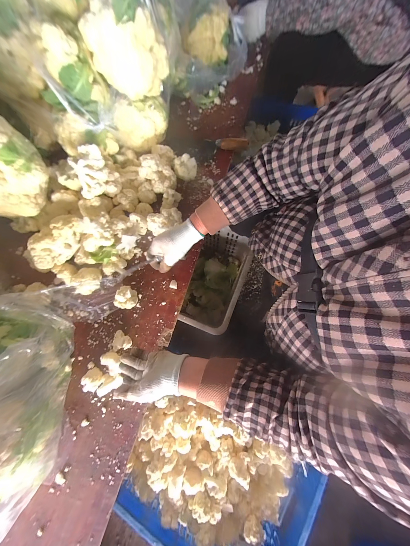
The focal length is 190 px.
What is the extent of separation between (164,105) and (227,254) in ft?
1.866

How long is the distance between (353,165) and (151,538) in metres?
0.773

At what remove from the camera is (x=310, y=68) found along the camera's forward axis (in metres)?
0.720

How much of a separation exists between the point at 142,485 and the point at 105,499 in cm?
13.2

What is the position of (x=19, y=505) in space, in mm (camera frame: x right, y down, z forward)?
(-327, 410, 327)

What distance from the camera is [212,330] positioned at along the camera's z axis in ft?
1.769

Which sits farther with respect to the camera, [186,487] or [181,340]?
[181,340]

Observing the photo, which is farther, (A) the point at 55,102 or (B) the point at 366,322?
(A) the point at 55,102

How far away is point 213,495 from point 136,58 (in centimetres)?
100.4

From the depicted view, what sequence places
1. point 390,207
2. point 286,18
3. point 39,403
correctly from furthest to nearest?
point 286,18 > point 39,403 > point 390,207

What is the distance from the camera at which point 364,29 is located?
58.5 centimetres

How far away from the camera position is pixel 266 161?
316 millimetres

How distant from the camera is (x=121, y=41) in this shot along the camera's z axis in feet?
1.170

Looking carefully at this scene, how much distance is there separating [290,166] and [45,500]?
77.9cm

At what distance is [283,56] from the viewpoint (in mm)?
711

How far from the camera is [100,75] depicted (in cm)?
44.0

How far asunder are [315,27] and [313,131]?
0.719m

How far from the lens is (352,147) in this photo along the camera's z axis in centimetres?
16.6

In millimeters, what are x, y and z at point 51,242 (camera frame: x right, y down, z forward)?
(-349, -69, 422)

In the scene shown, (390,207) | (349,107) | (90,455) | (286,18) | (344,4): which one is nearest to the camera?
(390,207)

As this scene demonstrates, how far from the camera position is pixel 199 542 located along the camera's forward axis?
42.2 cm

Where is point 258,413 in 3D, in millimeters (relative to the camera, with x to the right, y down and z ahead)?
(78, 205, 272)

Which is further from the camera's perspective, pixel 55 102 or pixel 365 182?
pixel 55 102
